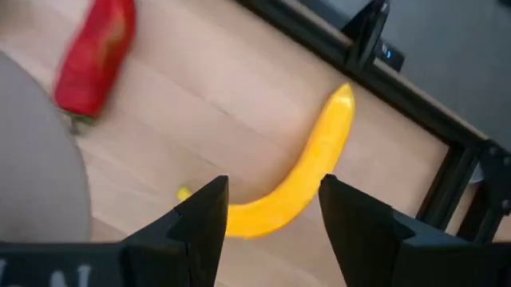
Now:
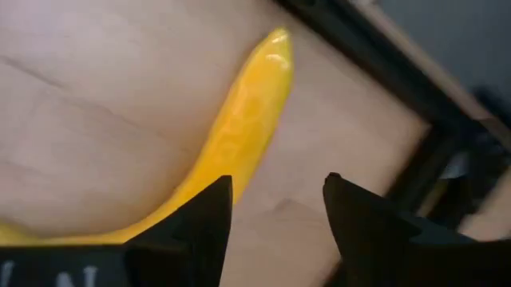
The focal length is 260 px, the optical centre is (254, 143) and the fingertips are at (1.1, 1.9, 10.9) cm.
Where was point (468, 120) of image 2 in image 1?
[480, 141]
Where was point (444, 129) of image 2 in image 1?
[462, 147]
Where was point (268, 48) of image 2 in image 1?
[339, 95]
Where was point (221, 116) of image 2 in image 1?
[312, 136]
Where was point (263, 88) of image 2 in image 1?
[337, 119]
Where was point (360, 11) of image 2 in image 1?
[392, 77]
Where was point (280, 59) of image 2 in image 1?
[347, 102]
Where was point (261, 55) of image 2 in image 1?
[335, 99]
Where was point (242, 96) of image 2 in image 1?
[325, 123]
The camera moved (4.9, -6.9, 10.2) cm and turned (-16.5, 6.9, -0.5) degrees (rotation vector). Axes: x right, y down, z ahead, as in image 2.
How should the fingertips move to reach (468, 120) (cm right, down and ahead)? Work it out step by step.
In image 1: (480, 141)
Lens distortion: small
Without the rotation = (480, 141) rotated by (16.5, -6.9, 0.5) degrees = (438, 69)
Parallax in y = 69 - 120 = -51 px
Pixels from centre = 69 - 143 = -74 px
Depth = (focal length * move down - pixels from centre * move ahead) / parallax = (260 * (-6.9) - (-74) * 10.2) / (-51) = (-1794 - (-754.8)) / (-51) = -1039.2 / (-51) = 20.4 cm
Right of the camera: about 17.0 cm
Down from the camera: about -1.8 cm
From the fingertips = (right, down, depth) - fingertips = (17.0, -1.8, 20.4) - (1.1, 1.9, 10.9) = (15.9, -3.7, 9.5) cm
Would the fingertips close on that exact spot? no
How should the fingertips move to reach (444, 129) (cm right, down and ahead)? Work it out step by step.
In image 1: (462, 147)
Lens distortion: small
Without the rotation = (462, 147) rotated by (16.5, -6.9, 0.5) degrees = (421, 75)
Parallax in y = 75 - 129 = -54 px
Pixels from centre = 75 - 143 = -68 px
Depth = (focal length * move down - pixels from centre * move ahead) / parallax = (260 * (-6.9) - (-68) * 10.2) / (-54) = (-1794 - (-693.6)) / (-54) = -1100.4 / (-54) = 20.4 cm
Right of the camera: about 15.1 cm
Down from the camera: about -1.1 cm
From the fingertips = (right, down, depth) - fingertips = (15.1, -1.1, 20.4) - (1.1, 1.9, 10.9) = (14.0, -3.0, 9.5) cm
Would the fingertips close on that exact spot? no
